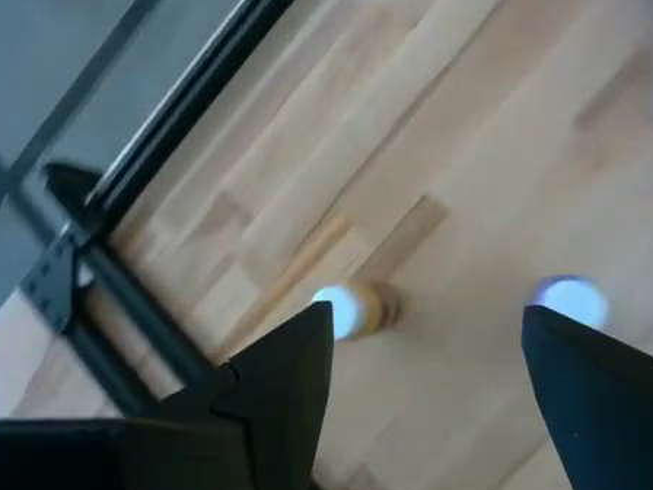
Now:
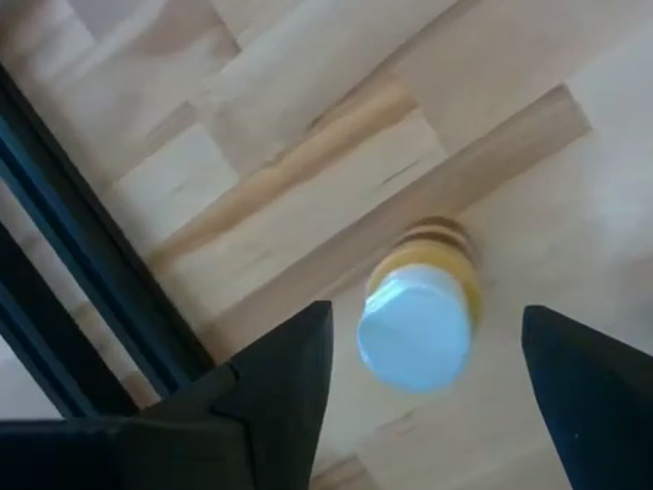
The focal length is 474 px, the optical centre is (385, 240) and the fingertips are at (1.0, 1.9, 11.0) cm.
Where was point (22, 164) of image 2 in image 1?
[140, 310]
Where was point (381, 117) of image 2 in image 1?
[334, 235]
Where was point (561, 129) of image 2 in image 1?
[433, 216]
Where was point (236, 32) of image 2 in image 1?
[249, 210]
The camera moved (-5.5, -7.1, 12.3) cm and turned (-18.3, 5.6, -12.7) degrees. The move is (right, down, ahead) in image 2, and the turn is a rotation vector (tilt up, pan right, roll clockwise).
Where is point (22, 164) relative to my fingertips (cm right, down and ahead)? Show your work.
In image 1: (140, 310)
Lens distortion: small
With the camera's turn undone = (140, 310) rotated by (18.3, -5.6, 12.7) degrees = (78, 92)
Disparity in y = 92 - 164 = -72 px
Pixels from centre = 92 - 240 = -148 px
Depth = (focal length · move down - pixels from centre · move ahead) / disparity = (474 · (-7.1) - (-148) · 12.3) / (-72) = (-3365.4 - (-1820.4)) / (-72) = -1545 / (-72) = 21.5 cm
Right of the camera ≈ -16.7 cm
Down from the camera ≈ -3.5 cm
From the fingertips = (right, down, depth) - fingertips = (-16.7, -3.5, 21.5) - (1.0, 1.9, 11.0) = (-17.7, -5.4, 10.5) cm
Would the fingertips close on that exact spot? no
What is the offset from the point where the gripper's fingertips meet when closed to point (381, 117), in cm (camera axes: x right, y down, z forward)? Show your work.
In image 1: (334, 235)
Lens distortion: small
With the camera's turn undone = (334, 235) rotated by (18.3, -5.6, 12.7) degrees = (302, 60)
Disparity in x = 302 - 381 = -79 px
Pixels from centre = 302 - 385 = -83 px
Depth = (focal length · move right - pixels from centre · move ahead) / disparity = (474 · (-5.5) - (-83) · 12.3) / (-79) = (-2607 - (-1020.9)) / (-79) = -1586.1 / (-79) = 20.1 cm
Right of the camera = (x - centre x) · depth / focal length = (381 - 385) · 20.1 / 474 = -0.2 cm
Down from the camera = (y - centre y) · depth / focal length = (117 - 240) · 20.1 / 474 = -5.2 cm
From the fingertips = (right, down, depth) - fingertips = (-0.2, -5.2, 20.1) - (1.0, 1.9, 11.0) = (-1.2, -7.1, 9.1) cm
Would the fingertips close on that exact spot? no
